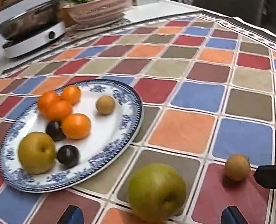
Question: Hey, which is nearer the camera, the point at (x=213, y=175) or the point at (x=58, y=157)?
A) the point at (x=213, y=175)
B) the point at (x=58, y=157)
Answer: A)

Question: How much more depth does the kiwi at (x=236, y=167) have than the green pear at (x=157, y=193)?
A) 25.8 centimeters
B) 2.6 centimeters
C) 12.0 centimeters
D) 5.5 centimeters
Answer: B)

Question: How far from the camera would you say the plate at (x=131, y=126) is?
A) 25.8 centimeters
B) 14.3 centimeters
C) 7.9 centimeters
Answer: A)

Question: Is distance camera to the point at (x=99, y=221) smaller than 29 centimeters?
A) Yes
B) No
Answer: A)

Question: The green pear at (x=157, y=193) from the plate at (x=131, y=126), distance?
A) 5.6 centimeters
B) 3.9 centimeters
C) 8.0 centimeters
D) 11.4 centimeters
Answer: D)

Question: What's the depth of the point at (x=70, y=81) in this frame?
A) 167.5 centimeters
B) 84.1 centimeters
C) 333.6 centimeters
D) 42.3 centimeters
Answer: D)

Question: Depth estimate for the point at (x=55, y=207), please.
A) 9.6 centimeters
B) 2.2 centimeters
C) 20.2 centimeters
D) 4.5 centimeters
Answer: C)

